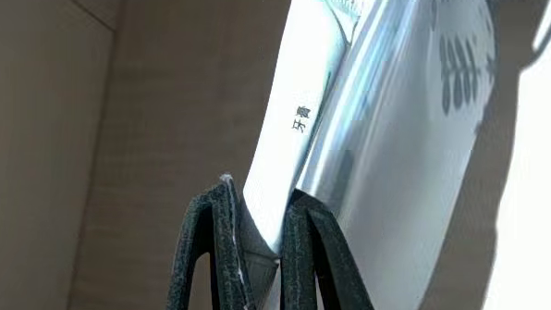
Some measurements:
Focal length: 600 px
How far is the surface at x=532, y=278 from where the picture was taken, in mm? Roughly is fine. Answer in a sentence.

It's roughly 243 millimetres from the lens.

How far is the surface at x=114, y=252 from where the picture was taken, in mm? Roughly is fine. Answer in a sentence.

It's roughly 361 millimetres from the lens.

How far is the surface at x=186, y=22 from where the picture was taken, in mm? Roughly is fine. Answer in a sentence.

It's roughly 407 millimetres from the lens.

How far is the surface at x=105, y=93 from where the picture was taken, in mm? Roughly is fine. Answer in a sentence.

It's roughly 422 millimetres from the lens.

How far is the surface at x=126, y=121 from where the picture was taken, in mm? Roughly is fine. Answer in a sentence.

It's roughly 400 millimetres from the lens.

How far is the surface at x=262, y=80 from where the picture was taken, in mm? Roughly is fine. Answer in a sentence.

It's roughly 360 millimetres from the lens.

